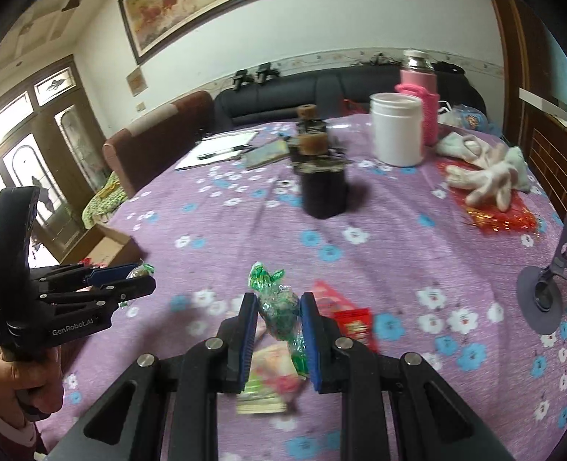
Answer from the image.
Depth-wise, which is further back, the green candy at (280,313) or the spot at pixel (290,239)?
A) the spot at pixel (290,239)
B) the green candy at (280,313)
A)
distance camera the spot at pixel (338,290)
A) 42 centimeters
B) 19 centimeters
B)
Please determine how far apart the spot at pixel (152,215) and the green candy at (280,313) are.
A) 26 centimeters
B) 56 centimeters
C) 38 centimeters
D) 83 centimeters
C)
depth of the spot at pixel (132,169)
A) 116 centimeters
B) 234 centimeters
A)
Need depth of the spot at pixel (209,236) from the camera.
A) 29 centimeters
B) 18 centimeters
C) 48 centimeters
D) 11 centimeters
A)
